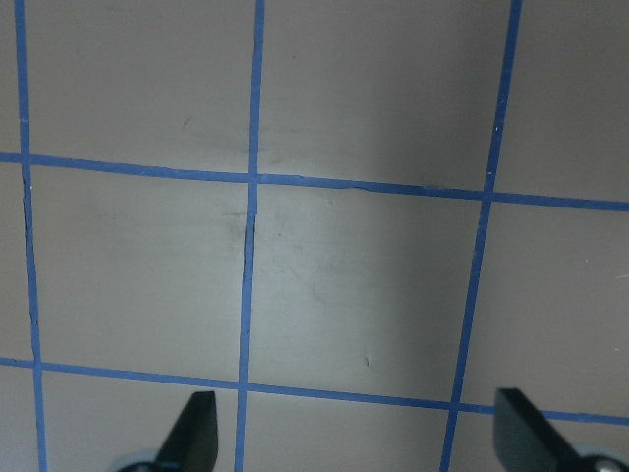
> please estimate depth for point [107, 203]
That's 482 millimeters.
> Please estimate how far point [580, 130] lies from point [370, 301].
That's roughly 270 millimeters.
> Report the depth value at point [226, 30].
Approximately 440 millimeters.
